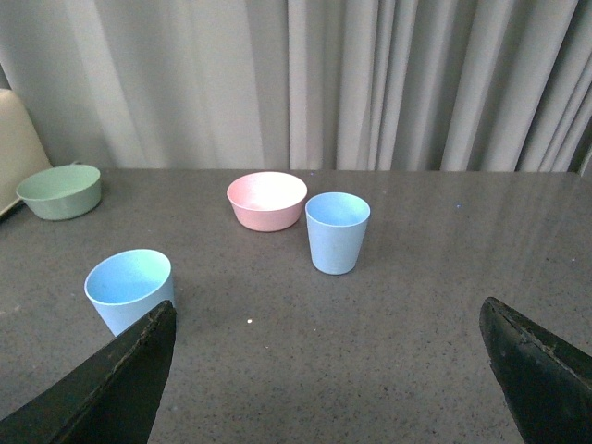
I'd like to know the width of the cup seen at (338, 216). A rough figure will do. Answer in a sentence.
I'd put it at 66 millimeters.
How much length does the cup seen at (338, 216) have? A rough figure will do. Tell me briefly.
105 millimeters end to end.
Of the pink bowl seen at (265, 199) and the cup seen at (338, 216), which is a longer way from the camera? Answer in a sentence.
The pink bowl lies farther out.
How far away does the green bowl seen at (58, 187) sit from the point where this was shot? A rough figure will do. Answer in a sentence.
It's about 645 millimeters away.
